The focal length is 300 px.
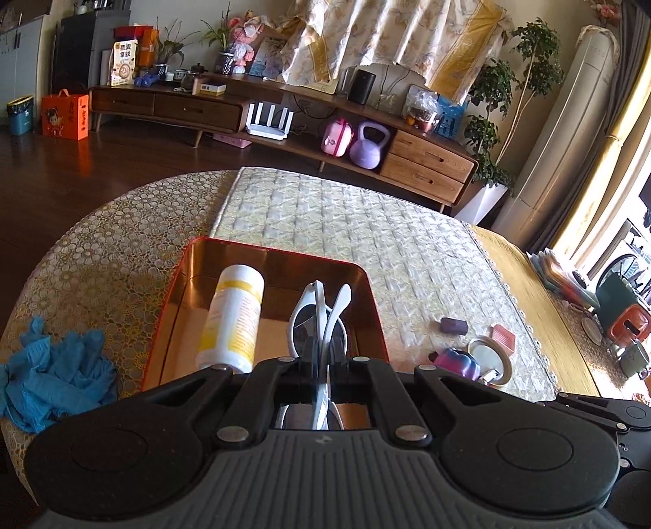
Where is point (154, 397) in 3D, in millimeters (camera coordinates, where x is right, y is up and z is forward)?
(-46, -34, 69)

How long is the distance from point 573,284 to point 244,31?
1959mm

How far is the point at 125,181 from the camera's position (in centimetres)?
122.2

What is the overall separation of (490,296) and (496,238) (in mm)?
284

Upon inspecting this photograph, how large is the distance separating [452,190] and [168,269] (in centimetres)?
168.8

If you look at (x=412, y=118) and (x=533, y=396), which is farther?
(x=412, y=118)

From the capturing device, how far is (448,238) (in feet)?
1.902

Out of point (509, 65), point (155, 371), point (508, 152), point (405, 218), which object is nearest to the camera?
point (155, 371)

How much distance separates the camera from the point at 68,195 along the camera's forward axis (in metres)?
1.032

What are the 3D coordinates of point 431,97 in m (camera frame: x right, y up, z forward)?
(0.626, 0.998, 1.462)

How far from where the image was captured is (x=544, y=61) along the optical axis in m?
1.085

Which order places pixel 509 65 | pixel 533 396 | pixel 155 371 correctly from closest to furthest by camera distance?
pixel 155 371
pixel 533 396
pixel 509 65

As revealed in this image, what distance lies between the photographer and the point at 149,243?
0.342 meters

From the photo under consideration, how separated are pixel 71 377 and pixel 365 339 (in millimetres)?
266

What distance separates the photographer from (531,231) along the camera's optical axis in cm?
162.4

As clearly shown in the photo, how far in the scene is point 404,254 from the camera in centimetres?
47.9

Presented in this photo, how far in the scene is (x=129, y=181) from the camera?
1.234m

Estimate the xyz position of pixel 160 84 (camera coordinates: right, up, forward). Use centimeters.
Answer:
(-100.0, 115.8, 143.3)

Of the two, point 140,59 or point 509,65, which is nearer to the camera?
point 509,65

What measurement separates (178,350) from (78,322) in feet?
0.390

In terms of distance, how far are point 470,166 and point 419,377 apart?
5.834 feet

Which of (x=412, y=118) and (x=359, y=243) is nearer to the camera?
(x=359, y=243)

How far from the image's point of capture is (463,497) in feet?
0.128
